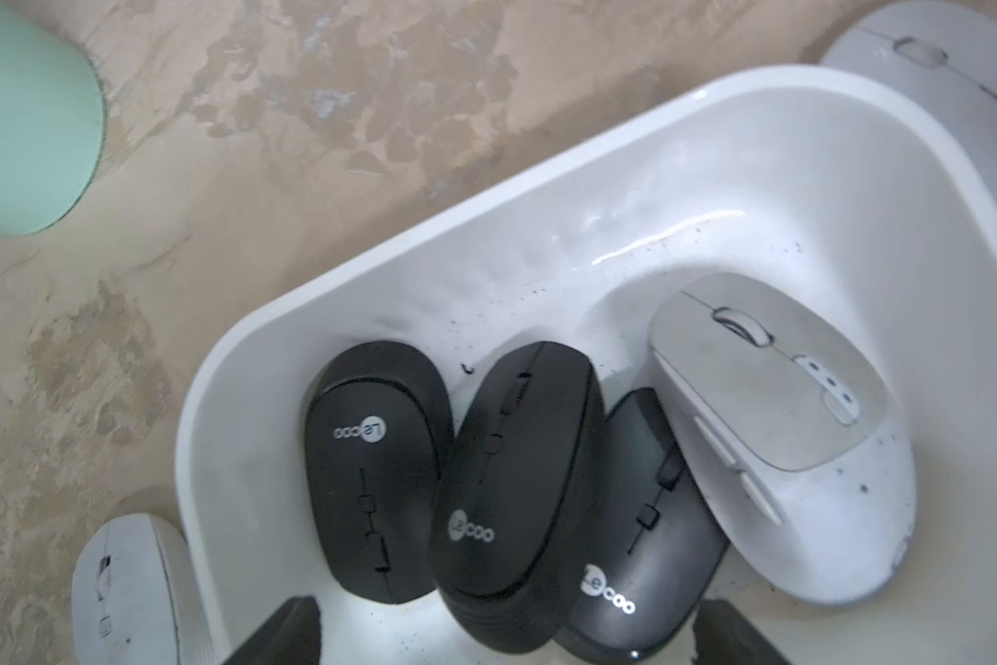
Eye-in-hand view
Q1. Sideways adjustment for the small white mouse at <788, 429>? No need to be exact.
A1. It comes to 8 cm right.

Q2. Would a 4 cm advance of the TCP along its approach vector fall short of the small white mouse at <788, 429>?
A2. yes

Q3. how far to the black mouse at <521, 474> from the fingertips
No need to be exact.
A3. Estimated at 6 cm.

